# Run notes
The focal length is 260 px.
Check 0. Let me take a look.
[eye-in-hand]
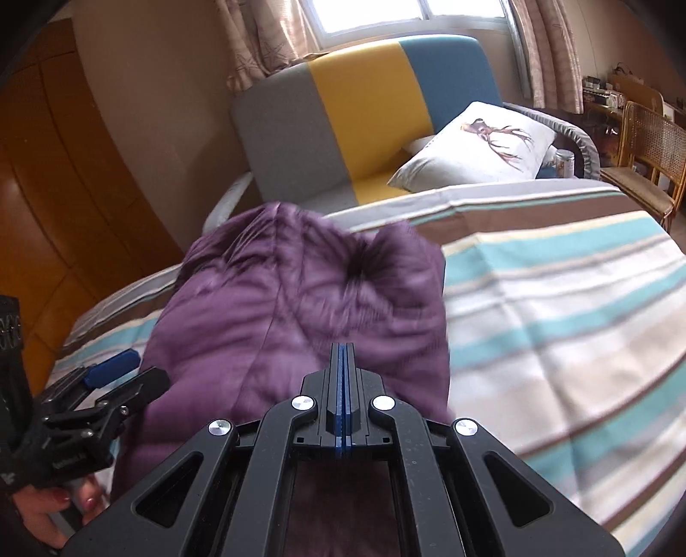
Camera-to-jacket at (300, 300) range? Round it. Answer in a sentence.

The jacket at (300, 300) is at a depth of 18 centimeters.

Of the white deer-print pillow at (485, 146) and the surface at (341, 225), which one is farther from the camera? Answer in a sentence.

Between the surface at (341, 225) and the white deer-print pillow at (485, 146), the more distant from the lens is the white deer-print pillow at (485, 146).

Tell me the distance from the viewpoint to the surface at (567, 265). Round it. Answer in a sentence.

The surface at (567, 265) appears at a camera distance of 20 centimeters.

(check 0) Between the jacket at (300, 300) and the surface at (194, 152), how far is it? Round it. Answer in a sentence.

The 3D distance between the surface at (194, 152) and the jacket at (300, 300) comes to 149 centimeters.

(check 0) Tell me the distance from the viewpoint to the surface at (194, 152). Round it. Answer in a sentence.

From where the picture was taken, the surface at (194, 152) is about 119 centimeters away.

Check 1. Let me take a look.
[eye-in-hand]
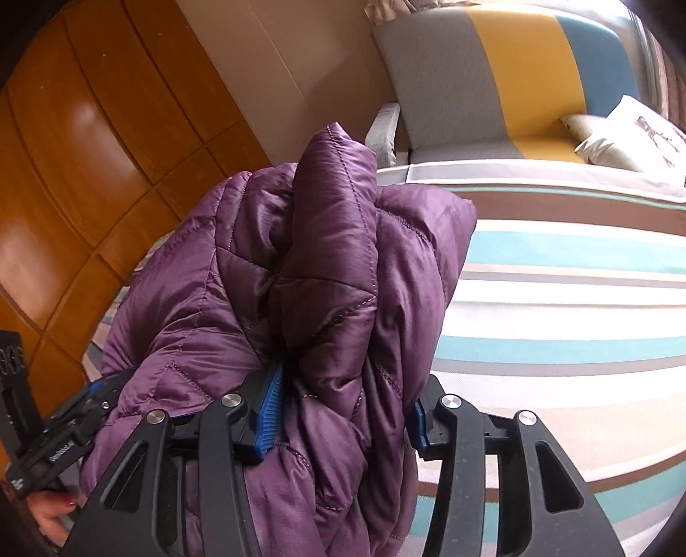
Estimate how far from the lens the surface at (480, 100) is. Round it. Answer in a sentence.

Measured from the camera, the surface at (480, 100) is 64 centimeters away.

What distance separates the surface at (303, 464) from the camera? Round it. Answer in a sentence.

The estimated depth of the surface at (303, 464) from the camera is 7 centimeters.

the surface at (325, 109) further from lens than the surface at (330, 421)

yes

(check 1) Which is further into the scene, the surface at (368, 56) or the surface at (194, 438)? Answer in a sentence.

Of the surface at (368, 56) and the surface at (194, 438), the one farther from the camera is the surface at (368, 56).

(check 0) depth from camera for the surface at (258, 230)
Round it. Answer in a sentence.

The surface at (258, 230) sits 23 centimeters from the camera.

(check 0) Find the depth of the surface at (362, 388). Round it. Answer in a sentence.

The surface at (362, 388) appears at a camera distance of 10 centimeters.

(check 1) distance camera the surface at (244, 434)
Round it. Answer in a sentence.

Looking through the camera, the surface at (244, 434) is about 7 centimeters away.

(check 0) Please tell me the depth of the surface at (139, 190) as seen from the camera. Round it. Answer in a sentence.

Relative to the camera, the surface at (139, 190) sits at a depth of 128 centimeters.

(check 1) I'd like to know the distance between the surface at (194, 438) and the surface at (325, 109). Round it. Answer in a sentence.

In the real scene, the surface at (194, 438) and the surface at (325, 109) are separated by 146 centimeters, point to point.

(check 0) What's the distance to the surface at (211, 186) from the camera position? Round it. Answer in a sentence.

The surface at (211, 186) is at a depth of 134 centimeters.

